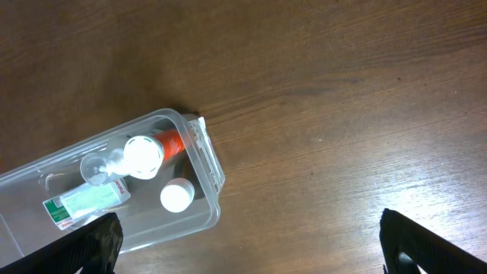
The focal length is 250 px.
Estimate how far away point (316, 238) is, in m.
0.350
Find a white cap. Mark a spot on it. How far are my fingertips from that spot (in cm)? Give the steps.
Where the fingertips would meet: pixel (240, 226), depth ≈ 9.5 cm
White cap: pixel (178, 190), depth ≈ 23.9 cm
Forward = object depth - fingertip depth = 23.9 - 9.5 = 14.4 cm
Right of the fingertips ≈ -6.1 cm
Down from the fingertips ≈ 1.8 cm
Straight-line distance = √(forward² + right² + down²) = √(14.4² + (-6.1)² + 1.8²) = 15.7 cm
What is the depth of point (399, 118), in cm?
30.8
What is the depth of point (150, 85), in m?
0.344
